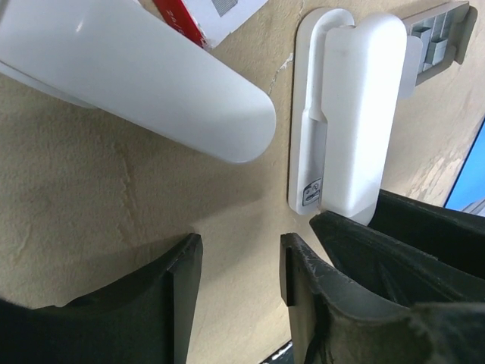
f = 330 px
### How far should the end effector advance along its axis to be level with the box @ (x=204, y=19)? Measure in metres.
0.014 metres

